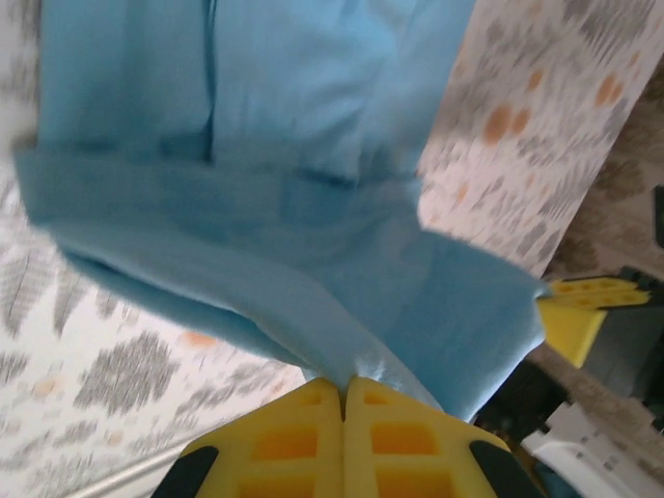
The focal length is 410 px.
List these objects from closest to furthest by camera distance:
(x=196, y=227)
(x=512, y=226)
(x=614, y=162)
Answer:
(x=196, y=227) → (x=512, y=226) → (x=614, y=162)

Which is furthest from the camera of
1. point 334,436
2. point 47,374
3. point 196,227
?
point 47,374

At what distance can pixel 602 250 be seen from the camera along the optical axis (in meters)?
0.663

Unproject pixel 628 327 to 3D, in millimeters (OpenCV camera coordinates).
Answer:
(154, 41, 210)

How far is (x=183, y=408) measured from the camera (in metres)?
0.292

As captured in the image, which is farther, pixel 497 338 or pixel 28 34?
pixel 497 338

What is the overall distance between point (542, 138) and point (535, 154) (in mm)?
18

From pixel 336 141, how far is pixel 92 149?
130mm

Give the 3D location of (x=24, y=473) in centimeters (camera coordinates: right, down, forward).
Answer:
(-18.2, 13.1, 23.4)

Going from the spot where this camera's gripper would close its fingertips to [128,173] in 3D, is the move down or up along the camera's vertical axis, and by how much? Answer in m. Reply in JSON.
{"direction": "up", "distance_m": 0.067}

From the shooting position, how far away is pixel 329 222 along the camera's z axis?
0.254 meters

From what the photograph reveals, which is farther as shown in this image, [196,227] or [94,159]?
[196,227]

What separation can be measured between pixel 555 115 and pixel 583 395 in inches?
20.17

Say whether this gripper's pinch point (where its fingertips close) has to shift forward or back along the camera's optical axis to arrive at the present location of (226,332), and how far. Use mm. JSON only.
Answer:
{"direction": "forward", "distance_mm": 43}

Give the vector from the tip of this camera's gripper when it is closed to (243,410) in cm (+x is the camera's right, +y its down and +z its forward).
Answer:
(-8.0, 10.2, 24.8)

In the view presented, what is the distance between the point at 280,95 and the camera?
207 millimetres

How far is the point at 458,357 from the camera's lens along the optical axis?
0.205 metres

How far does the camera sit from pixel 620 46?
17.37 inches

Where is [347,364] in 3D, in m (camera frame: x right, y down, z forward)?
(0.003, 0.028, 0.098)

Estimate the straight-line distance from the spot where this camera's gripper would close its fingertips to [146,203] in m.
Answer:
0.132

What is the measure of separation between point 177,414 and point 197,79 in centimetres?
23.2

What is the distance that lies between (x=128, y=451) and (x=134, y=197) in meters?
0.202

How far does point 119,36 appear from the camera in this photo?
6.16 inches

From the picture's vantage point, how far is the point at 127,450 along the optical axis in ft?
0.911

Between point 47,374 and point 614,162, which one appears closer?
point 47,374

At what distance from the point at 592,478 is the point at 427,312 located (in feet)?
1.121

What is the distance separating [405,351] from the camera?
20.7 centimetres
